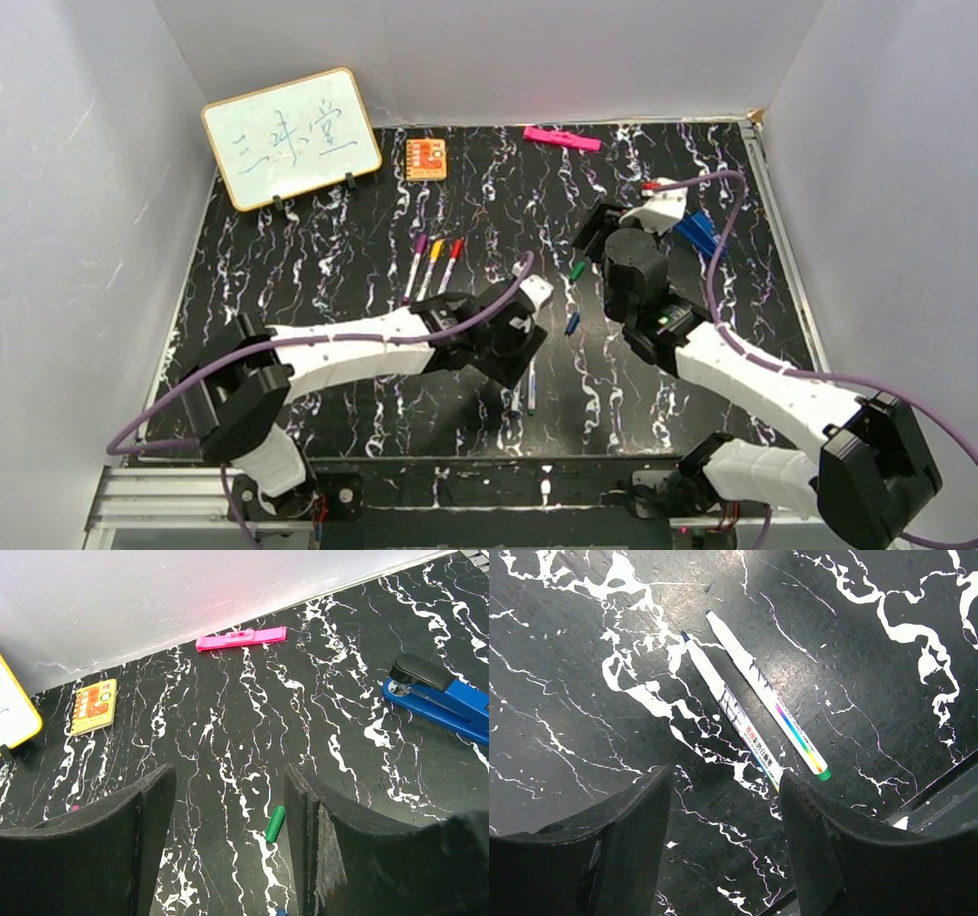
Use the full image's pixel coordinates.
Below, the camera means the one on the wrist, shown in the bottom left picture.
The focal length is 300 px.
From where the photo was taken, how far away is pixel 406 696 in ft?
1.21

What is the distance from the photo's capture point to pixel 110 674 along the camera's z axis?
1.909 ft

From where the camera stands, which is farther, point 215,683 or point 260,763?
point 215,683

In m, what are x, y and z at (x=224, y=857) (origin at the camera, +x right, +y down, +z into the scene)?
(-0.023, 0.139, 0.342)

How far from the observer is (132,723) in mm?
495

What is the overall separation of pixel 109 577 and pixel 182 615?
0.13 metres

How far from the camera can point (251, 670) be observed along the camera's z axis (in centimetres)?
47.8

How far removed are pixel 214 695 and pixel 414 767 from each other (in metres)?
0.29

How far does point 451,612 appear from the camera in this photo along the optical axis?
1.396 ft

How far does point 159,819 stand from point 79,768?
42.9 centimetres

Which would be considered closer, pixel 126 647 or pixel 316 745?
pixel 316 745

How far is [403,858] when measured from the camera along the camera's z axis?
4.8 cm

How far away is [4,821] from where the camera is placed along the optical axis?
1.528 feet

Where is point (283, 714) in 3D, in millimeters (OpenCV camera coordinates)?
(53, -30, 419)

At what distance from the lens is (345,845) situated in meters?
0.06

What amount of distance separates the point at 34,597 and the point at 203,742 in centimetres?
37.9

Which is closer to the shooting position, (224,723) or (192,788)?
(192,788)
